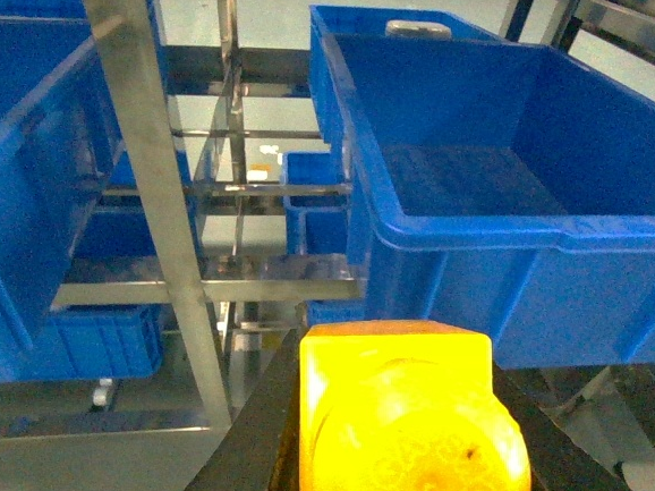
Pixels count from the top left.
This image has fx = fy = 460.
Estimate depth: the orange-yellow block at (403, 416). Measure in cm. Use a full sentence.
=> Measured from the camera, the orange-yellow block at (403, 416) is 6.0cm away.
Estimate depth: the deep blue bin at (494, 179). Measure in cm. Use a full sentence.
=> Measured from the camera, the deep blue bin at (494, 179) is 69.9cm away.
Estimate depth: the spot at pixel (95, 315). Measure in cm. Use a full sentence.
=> Measured from the camera, the spot at pixel (95, 315) is 76.1cm away.
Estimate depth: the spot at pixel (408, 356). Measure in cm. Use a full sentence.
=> Measured from the camera, the spot at pixel (408, 356) is 7.1cm away.
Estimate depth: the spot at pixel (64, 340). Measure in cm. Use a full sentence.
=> Measured from the camera, the spot at pixel (64, 340) is 78.4cm away.
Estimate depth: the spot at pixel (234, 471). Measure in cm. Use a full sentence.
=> Measured from the camera, the spot at pixel (234, 471) is 6.1cm away.
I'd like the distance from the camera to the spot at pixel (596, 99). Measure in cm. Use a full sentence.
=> The spot at pixel (596, 99) has a depth from the camera of 56.9cm.
